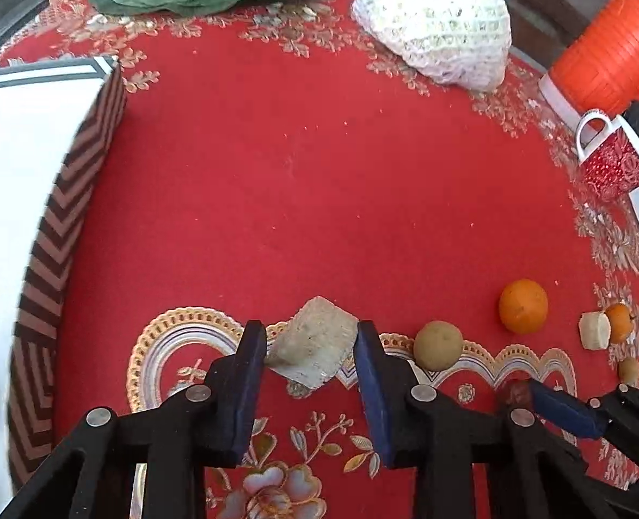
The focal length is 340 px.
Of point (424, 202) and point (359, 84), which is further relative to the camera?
point (359, 84)

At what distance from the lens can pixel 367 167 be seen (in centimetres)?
19.5

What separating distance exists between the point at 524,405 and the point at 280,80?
0.251 meters

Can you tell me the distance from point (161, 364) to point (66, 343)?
0.153 ft

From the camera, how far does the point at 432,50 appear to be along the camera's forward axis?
23.1 centimetres

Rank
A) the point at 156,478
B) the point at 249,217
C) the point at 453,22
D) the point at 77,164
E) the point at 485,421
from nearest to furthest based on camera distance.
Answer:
the point at 156,478 → the point at 485,421 → the point at 77,164 → the point at 249,217 → the point at 453,22

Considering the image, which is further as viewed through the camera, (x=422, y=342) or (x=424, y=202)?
(x=424, y=202)

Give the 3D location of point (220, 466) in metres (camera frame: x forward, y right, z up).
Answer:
(0.067, -0.023, -0.050)

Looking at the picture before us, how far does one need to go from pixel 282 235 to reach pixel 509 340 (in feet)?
0.487

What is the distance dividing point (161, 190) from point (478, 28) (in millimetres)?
283

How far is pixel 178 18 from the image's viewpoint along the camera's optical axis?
0.214 metres

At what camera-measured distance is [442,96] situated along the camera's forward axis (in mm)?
258

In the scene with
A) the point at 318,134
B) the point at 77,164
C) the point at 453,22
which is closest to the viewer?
the point at 77,164

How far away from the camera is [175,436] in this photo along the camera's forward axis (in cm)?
6.2

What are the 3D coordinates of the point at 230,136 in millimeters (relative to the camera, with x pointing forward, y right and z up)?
(177, -50, 70)

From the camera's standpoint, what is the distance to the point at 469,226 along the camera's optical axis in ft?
0.663

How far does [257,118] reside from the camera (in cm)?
18.8

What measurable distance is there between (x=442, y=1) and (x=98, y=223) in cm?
30.3

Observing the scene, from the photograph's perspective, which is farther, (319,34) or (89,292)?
(319,34)

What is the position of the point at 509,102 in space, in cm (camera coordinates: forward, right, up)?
(30.6, 21.7, 17.7)

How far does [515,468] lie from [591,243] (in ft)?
1.013

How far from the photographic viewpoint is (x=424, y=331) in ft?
0.483

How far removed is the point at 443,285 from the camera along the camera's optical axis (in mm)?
178
